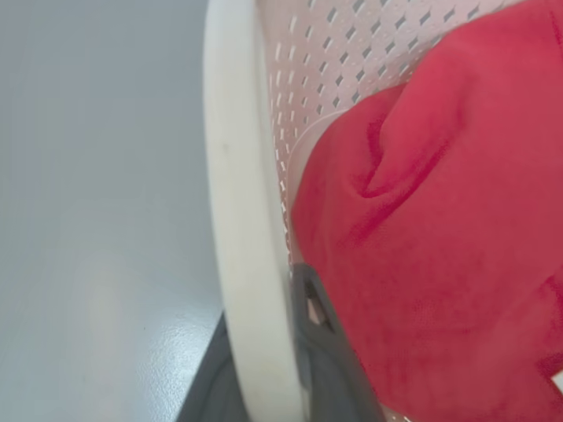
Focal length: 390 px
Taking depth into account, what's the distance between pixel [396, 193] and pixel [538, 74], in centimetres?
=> 8.4 cm
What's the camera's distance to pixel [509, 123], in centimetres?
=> 16.3 cm
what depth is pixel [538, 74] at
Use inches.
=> 6.9 in
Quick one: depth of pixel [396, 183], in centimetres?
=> 17.3 cm
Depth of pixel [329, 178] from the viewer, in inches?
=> 7.1 in
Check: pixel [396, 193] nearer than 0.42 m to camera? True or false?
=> true
